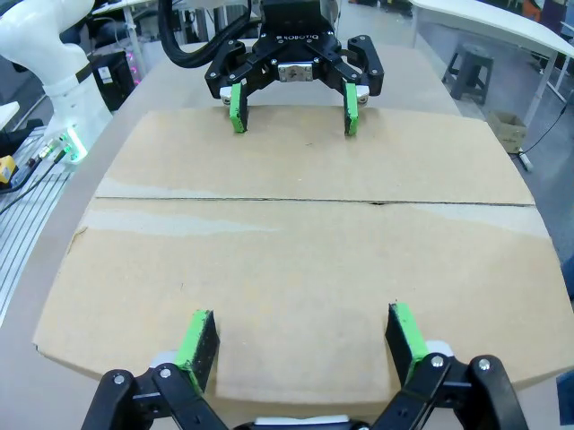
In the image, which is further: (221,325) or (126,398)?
(221,325)

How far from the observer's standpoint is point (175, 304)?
0.16m

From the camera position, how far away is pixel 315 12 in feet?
0.79

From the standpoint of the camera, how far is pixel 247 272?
16.4cm

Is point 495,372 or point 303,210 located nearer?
point 495,372

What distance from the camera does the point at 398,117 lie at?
24.7cm

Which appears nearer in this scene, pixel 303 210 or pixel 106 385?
pixel 106 385

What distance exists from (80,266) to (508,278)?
0.815ft

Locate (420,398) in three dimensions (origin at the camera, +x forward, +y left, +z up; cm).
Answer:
(7.5, -3.8, -4.7)

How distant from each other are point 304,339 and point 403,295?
0.172ft

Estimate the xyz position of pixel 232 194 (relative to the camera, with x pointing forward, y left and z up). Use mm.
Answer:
(202, 31, 19)

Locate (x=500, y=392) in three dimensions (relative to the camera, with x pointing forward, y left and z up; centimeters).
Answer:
(6.9, -6.2, -4.8)

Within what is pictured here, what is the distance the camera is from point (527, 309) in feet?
0.44

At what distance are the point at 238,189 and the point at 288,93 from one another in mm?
361

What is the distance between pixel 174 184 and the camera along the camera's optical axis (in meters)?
0.21

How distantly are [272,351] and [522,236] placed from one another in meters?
0.17

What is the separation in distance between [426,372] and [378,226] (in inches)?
4.07

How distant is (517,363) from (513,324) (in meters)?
0.02

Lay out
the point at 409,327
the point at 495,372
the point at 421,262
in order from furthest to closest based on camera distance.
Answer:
the point at 421,262 > the point at 409,327 > the point at 495,372

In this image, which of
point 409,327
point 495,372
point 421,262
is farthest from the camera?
point 421,262

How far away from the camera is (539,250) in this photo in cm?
15.9

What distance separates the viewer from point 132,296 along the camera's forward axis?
0.527ft

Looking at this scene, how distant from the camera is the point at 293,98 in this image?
49.5 centimetres
